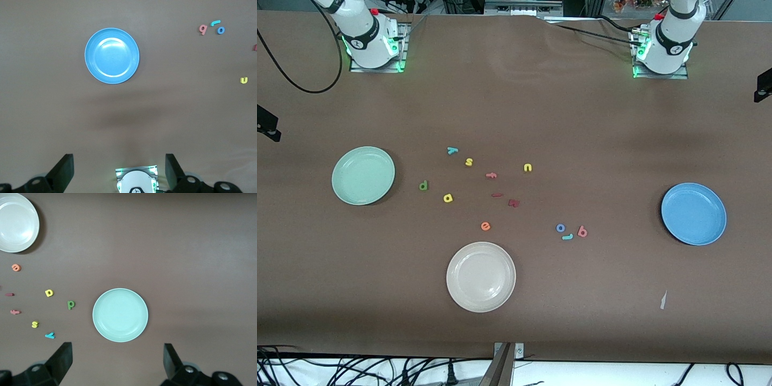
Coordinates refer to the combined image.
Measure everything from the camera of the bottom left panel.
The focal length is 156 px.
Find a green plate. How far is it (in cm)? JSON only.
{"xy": [121, 314], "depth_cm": 57.4}
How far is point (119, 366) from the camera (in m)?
0.603
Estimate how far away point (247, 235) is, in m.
0.536
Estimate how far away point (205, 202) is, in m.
0.529
